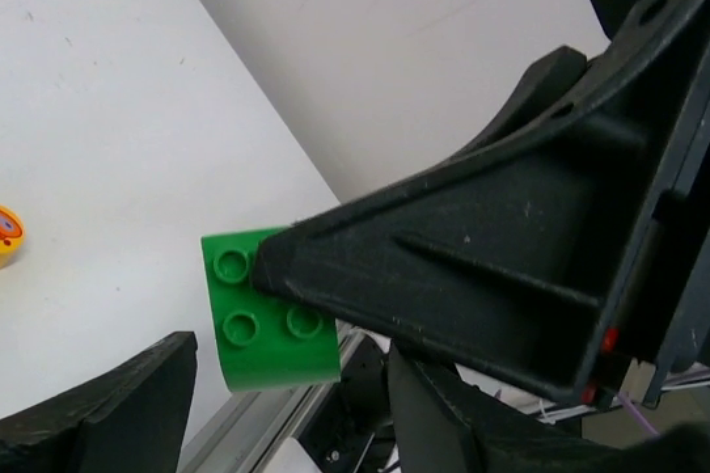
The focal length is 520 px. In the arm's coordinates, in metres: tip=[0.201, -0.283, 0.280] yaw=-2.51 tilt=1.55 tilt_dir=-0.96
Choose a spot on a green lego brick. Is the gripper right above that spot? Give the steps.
Green lego brick: at (275, 342)
Spot straight below the gripper: (288, 349)
Error right in the picture: about -0.010 m
Error up in the picture: about -0.005 m
Picture right, in the arm's axes = (cos(yaw), sin(yaw)) = (cos(-2.51), sin(-2.51)) = (-0.807, -0.590)
Picture up, in the arm's axes = (-sin(yaw), cos(yaw)) = (0.590, -0.807)
Move = error right * picture right + error up * picture up = -0.010 * (-0.807, -0.590) + (-0.005) * (0.590, -0.807) = (0.005, 0.010) m
Goal = tip + move = (0.201, -0.283) + (0.005, 0.010) = (0.206, -0.273) m
Length of the move = sqrt(0.005^2 + 0.010^2) = 0.011 m
Lined up (within 0.02 m)? 0.011 < 0.02, so yes
